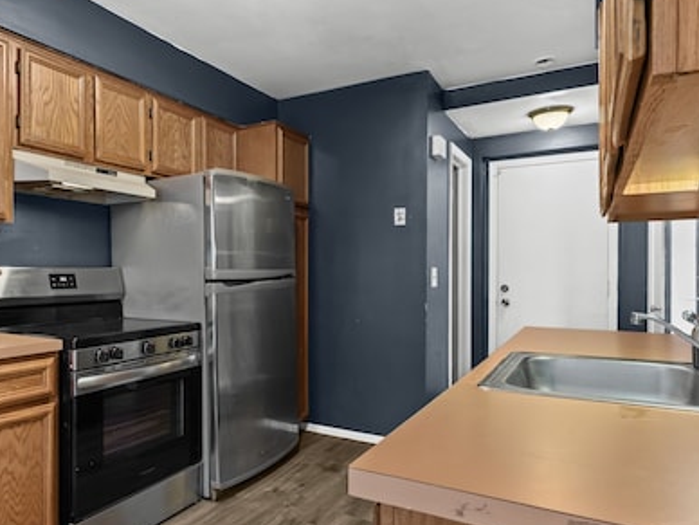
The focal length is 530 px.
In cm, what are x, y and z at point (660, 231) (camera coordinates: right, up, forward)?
(202, 20, 382)

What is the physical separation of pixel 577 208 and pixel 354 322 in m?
2.23

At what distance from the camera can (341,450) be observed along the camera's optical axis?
3.42 meters

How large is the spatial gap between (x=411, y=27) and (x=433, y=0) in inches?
10.8

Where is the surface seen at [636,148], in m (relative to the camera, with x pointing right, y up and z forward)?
(0.49, 0.20, 1.01)

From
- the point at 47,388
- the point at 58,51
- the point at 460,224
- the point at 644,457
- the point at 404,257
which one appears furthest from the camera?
the point at 460,224

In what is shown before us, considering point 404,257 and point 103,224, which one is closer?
point 103,224

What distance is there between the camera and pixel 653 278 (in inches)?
158

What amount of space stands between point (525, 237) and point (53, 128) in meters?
3.87

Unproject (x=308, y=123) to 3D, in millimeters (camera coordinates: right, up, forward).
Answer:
(-319, 1024, 3898)

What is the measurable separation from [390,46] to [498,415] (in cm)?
260

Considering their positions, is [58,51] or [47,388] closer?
[47,388]

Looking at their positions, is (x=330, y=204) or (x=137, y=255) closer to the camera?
(x=137, y=255)

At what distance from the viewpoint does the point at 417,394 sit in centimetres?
349

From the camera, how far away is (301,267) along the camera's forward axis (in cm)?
379

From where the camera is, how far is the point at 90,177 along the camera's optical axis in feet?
7.10

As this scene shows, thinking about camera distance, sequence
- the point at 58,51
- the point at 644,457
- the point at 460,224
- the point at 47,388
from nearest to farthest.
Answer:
the point at 644,457
the point at 47,388
the point at 58,51
the point at 460,224

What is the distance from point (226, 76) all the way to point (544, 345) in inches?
100

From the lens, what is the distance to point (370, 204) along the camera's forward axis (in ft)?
12.1

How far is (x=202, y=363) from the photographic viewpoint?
2542 mm

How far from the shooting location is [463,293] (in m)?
4.78

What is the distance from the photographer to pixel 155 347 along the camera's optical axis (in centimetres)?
226

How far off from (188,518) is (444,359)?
2.12m
